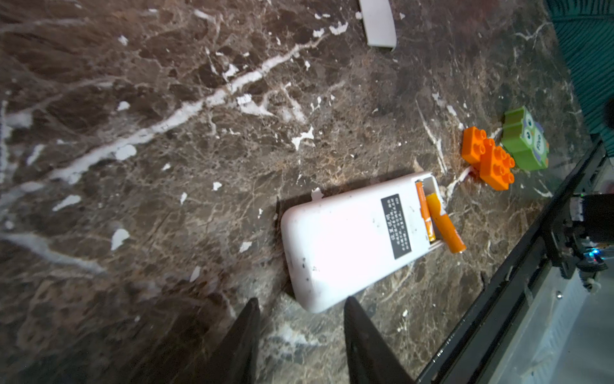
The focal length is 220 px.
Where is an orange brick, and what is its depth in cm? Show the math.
Location: (497, 162)
Endpoints: (480, 164), (514, 165)
Size in the image = √((514 - 480)² + (165 - 164)²) = 34 px
True size ≈ 3.2 cm
Depth = focal length × true size / size in the image = 220 × 3.2 / 34 = 20.7 cm
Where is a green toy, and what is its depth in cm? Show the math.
Location: (523, 140)
Endpoints: (512, 110), (535, 169)
Size in the image = √((535 - 512)² + (169 - 110)²) = 63 px
True size ≈ 7.3 cm
Depth = focal length × true size / size in the image = 220 × 7.3 / 63 = 25.5 cm
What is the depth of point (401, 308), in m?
0.158
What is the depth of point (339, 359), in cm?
13.1
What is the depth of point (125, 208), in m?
0.096
